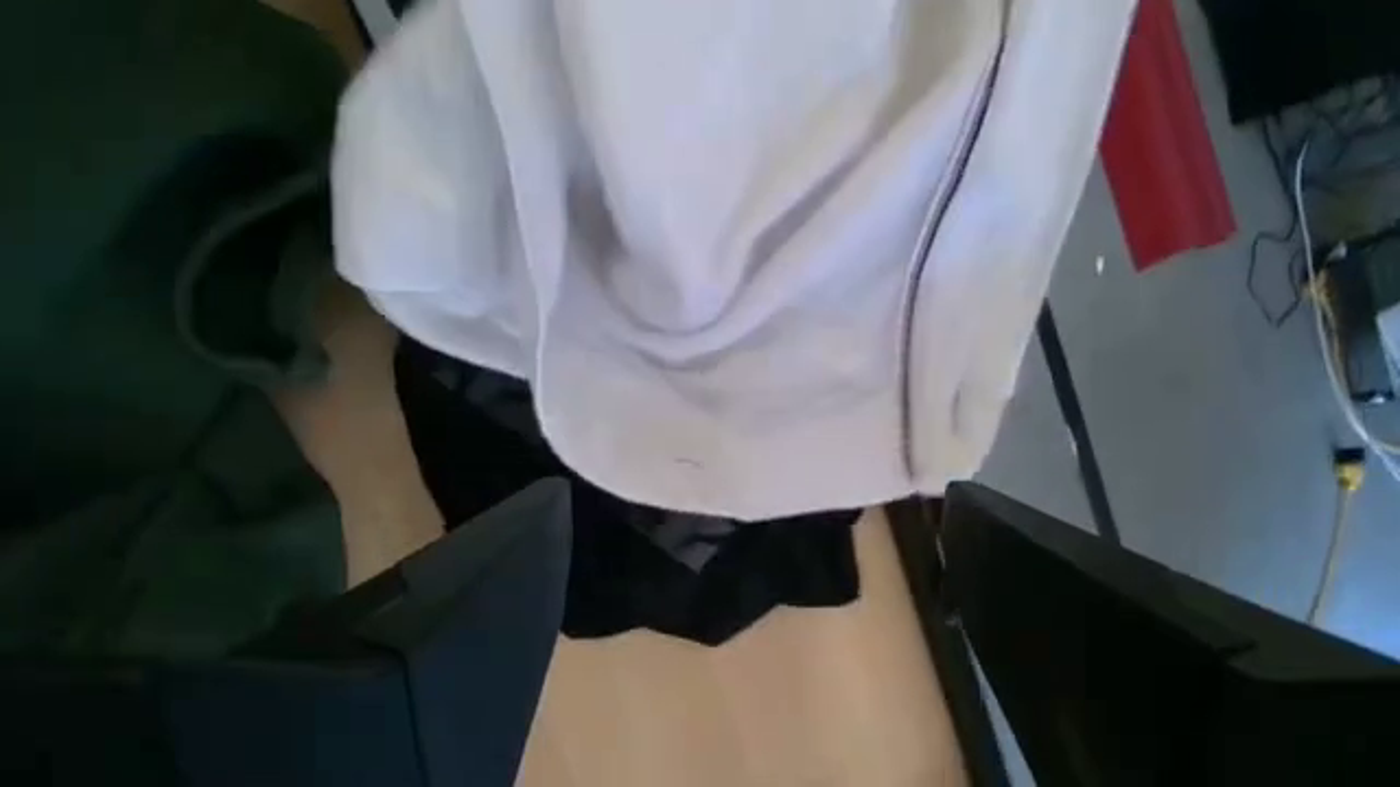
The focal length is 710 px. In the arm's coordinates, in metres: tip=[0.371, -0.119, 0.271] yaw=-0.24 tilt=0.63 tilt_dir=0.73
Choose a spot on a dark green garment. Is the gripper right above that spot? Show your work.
Dark green garment: pixel (171, 521)
Where the gripper would land: (509, 505)
Gap right in the image ≈ -0.130 m
Gap up in the image ≈ -0.007 m
Image right, in the arm's axes = (cos(yaw), sin(yaw)) = (cos(-0.24), sin(-0.24)) = (0.971, -0.238)
Image up, in the arm's axes = (-sin(yaw), cos(yaw)) = (0.238, 0.971)
Move = gap right * image right + gap up * image up = -0.130 * (0.971, -0.238) + (-0.007) * (0.238, 0.971) = (-0.128, 0.024) m
Target = tip + move = (0.371, -0.119) + (-0.128, 0.024) = (0.243, -0.095) m
Distance to move = sqrt((-0.128)^2 + 0.024^2) = 0.130 m
Lined up (within 0.02 m)? 0.130 >= 0.02, so no
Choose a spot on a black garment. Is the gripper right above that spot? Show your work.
Black garment: pixel (683, 576)
Where the gripper would land: (509, 505)
Gap right in the image ≈ 0.080 m
Gap up in the image ≈ -0.035 m
Image right, in the arm's axes = (cos(yaw), sin(yaw)) = (cos(-0.24), sin(-0.24)) = (0.971, -0.238)
Image up, in the arm's axes = (-sin(yaw), cos(yaw)) = (0.238, 0.971)
Move = gap right * image right + gap up * image up = 0.080 * (0.971, -0.238) + (-0.035) * (0.238, 0.971) = (0.069, -0.053) m
Target = tip + move = (0.371, -0.119) + (0.069, -0.053) = (0.440, -0.172) m
Distance to move = sqrt(0.069^2 + (-0.053)^2) = 0.087 m
Lined up (within 0.02 m)? 0.087 >= 0.02, so no
